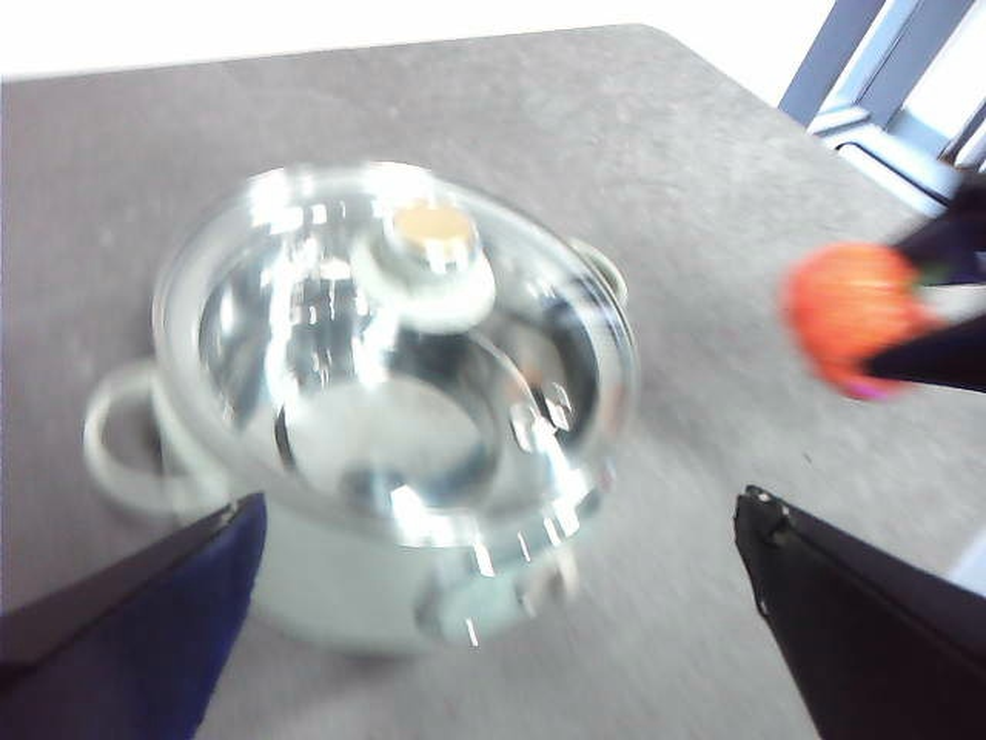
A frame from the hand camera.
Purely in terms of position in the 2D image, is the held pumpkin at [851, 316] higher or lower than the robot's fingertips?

higher

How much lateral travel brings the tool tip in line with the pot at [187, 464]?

left 0.134 metres

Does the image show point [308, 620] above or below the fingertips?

below

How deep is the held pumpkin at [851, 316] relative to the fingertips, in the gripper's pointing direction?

~0.166 metres

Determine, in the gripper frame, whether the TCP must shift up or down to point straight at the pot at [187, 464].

down

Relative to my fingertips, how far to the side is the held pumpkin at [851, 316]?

right 0.144 metres

